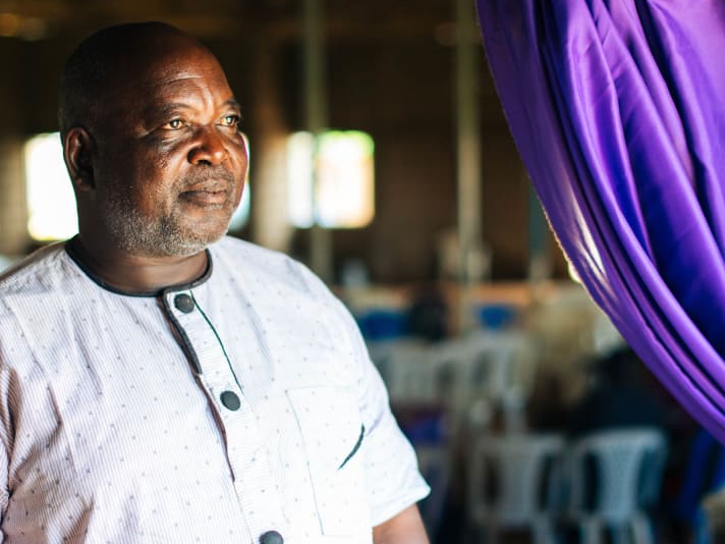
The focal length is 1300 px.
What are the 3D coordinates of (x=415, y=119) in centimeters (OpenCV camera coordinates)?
(64, -183, 1570)

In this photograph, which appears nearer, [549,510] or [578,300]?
[549,510]

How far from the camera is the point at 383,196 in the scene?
1592 cm

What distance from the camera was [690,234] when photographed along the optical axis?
1.55 m

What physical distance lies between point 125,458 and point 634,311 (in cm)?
62

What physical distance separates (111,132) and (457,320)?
32.5 ft

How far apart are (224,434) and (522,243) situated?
14.0 metres

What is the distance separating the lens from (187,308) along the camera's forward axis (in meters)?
1.59

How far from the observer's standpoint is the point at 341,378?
1.65 meters

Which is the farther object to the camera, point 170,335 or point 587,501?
point 587,501

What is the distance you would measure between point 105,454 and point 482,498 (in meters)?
4.51

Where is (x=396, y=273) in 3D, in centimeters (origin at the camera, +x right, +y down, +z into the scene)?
(42, 2, 1600)

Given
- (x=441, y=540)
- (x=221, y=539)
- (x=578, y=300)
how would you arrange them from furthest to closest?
1. (x=578, y=300)
2. (x=441, y=540)
3. (x=221, y=539)

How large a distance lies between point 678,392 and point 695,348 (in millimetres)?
70

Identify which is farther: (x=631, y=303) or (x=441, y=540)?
(x=441, y=540)

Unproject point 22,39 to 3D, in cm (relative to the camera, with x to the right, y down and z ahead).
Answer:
(-423, -290, 1613)

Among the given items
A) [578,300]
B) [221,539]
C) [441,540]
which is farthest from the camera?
[578,300]

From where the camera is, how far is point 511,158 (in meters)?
15.3

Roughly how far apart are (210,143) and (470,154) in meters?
7.86

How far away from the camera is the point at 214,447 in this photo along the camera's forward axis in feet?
4.91

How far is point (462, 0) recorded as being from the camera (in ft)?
33.3

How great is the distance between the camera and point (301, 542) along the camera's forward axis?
1.52 metres

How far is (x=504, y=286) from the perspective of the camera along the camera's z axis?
48.9ft
